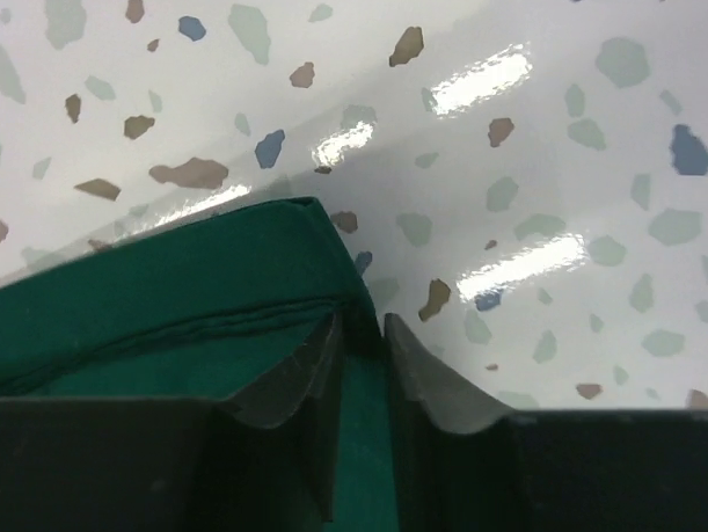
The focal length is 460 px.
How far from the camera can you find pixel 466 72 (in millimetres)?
161

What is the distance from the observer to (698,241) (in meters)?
0.172

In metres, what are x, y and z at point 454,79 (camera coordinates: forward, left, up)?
(0.162, -0.036, 0.067)

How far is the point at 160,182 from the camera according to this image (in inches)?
7.13

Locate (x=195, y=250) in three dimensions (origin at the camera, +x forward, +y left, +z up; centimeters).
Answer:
(18.5, 6.4, 0.6)

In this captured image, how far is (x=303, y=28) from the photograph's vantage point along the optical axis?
16.1 cm

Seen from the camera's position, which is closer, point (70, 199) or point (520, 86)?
point (520, 86)

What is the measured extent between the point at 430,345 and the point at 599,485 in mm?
167

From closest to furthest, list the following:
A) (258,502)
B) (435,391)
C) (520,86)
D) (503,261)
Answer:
(258,502), (435,391), (520,86), (503,261)

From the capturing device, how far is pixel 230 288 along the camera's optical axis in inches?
7.39

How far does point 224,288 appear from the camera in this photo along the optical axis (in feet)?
0.617

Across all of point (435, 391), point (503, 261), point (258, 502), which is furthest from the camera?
point (503, 261)

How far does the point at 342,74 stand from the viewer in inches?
6.46

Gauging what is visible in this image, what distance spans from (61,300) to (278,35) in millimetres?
142

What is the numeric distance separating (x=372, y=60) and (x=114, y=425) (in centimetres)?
15.6

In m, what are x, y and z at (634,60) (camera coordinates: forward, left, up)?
(0.155, -0.098, 0.072)

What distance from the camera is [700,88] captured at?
15.6 centimetres

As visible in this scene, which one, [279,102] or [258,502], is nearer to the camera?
[258,502]

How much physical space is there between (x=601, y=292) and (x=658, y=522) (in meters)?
0.174

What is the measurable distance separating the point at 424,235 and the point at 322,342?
3.19 inches

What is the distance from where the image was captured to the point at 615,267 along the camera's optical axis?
17.8 cm

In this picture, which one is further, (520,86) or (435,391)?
(520,86)

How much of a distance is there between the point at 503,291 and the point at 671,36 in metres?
0.107
